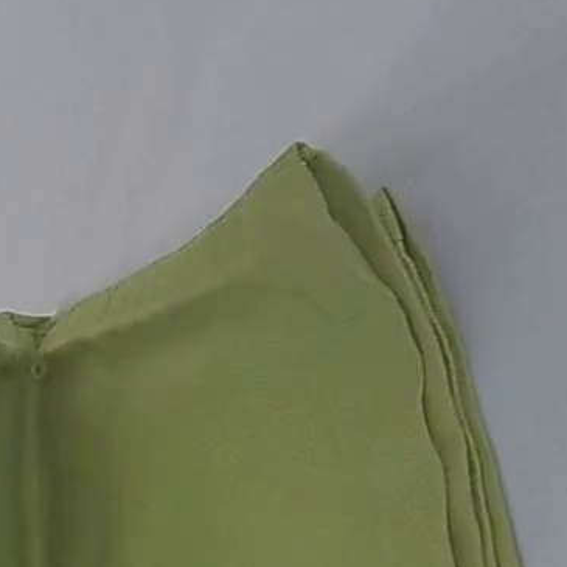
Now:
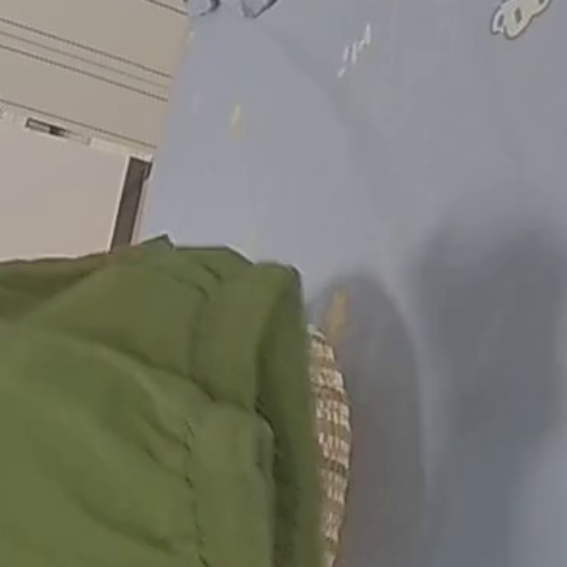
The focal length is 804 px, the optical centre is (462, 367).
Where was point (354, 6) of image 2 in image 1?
out of view
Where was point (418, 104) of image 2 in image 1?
out of view
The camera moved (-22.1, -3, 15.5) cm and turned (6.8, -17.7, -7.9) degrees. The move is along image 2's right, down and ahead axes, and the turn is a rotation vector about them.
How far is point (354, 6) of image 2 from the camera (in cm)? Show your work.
In image 1: out of view, so can't triangulate
Estimated depth ≈ 65.9 cm
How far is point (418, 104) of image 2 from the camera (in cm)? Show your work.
In image 1: out of view, so can't triangulate
Estimated depth ≈ 52.1 cm
